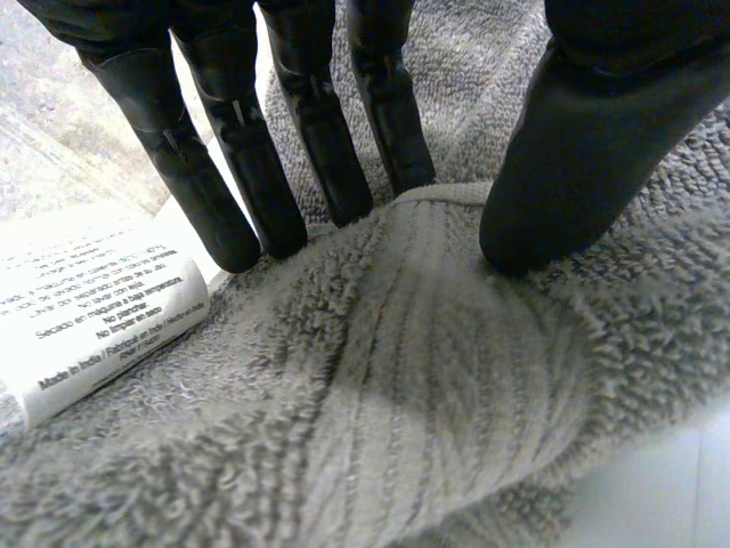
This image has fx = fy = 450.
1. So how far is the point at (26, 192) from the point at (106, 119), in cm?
About 12.0 cm.
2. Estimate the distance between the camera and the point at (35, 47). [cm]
About 46.4 cm.
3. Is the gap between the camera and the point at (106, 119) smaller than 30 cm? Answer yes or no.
No.
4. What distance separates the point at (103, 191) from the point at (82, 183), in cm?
About 2.1 cm.
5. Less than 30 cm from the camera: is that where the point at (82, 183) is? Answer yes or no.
No.
